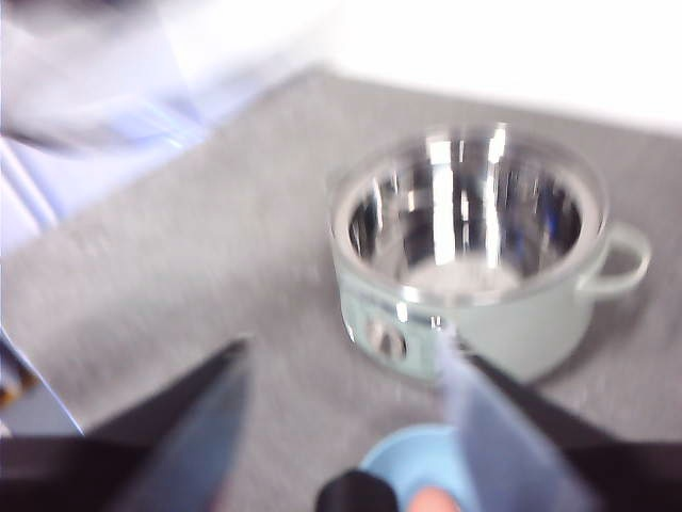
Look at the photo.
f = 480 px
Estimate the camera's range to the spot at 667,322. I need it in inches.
18.2
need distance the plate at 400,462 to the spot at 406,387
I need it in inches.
3.7
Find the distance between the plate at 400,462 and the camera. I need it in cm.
37.1
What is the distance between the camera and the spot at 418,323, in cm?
37.2
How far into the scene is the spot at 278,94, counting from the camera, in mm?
1035
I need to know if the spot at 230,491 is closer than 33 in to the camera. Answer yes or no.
Yes.
